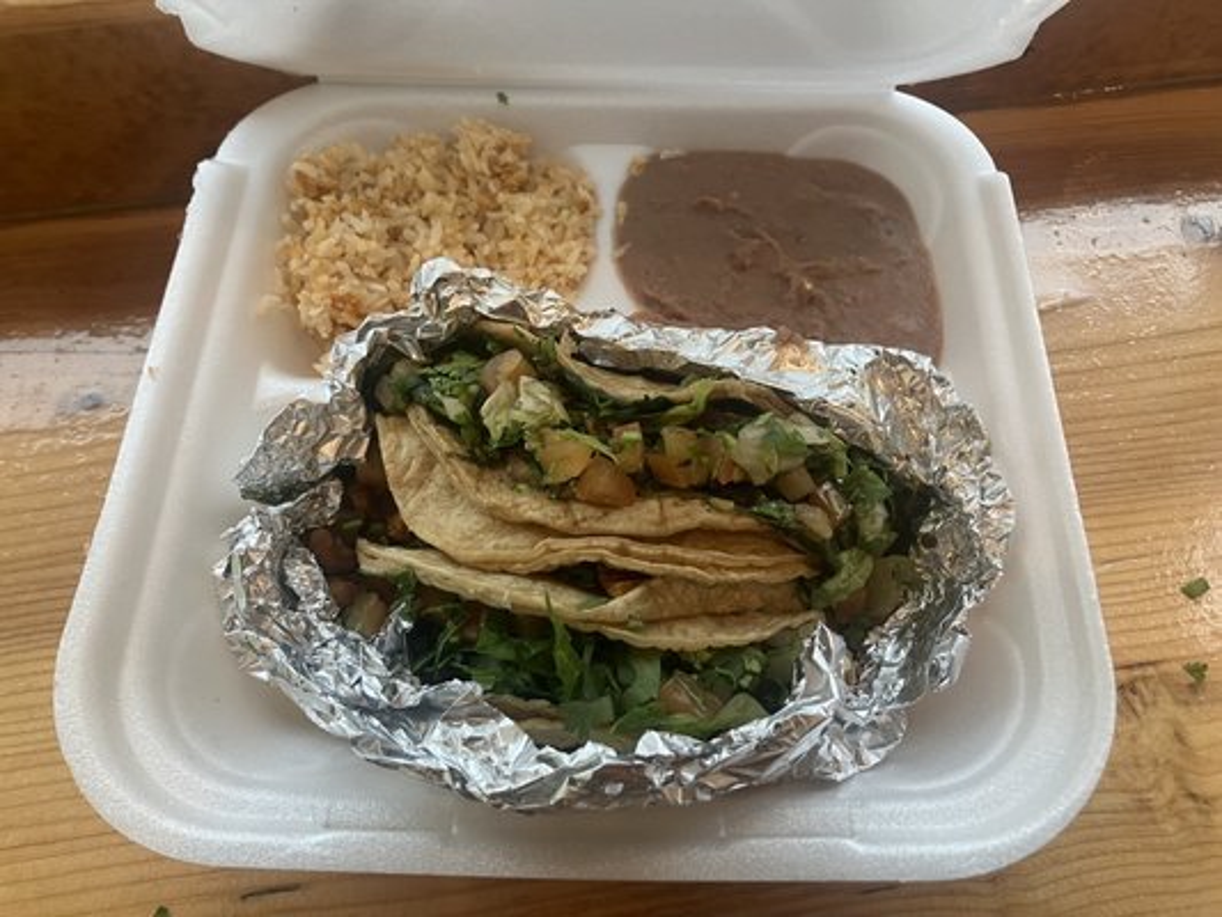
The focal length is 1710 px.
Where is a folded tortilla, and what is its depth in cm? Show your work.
Position in the image: (611, 615)
Edges: (363, 569), (808, 620)
Size in pixels = √((808 − 363)² + (620 − 569)²) = 448 px
True size ≈ 9.8 cm
Distance = focal length × true size / size in pixels = 1710 × 9.8 / 448 = 37.4 cm
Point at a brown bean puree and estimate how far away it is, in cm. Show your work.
Position in the image: (776, 248)
Edges: (617, 212), (934, 285)
Size in pixels = √((934 − 617)² + (285 − 212)²) = 325 px
True size ≈ 8.9 cm
Distance = focal length × true size / size in pixels = 1710 × 8.9 / 325 = 46.8 cm
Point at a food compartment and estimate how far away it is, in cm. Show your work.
Position in the image: (342, 801)
Edges: (95, 562), (1076, 526)
Size in pixels = √((1076 − 95)² + (562 − 526)²) = 982 px
True size ≈ 22.2 cm
Distance = focal length × true size / size in pixels = 1710 × 22.2 / 982 = 38.7 cm
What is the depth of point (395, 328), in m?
0.40
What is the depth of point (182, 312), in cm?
41.8
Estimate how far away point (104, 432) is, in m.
0.45
